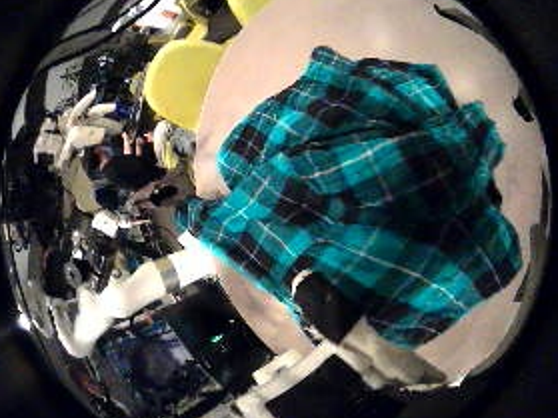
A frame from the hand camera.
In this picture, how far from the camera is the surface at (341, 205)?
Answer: roughly 10 cm
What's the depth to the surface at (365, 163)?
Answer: roughly 9 cm
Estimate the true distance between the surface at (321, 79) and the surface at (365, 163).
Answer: roughly 10 cm
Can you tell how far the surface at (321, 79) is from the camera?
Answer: roughly 12 cm
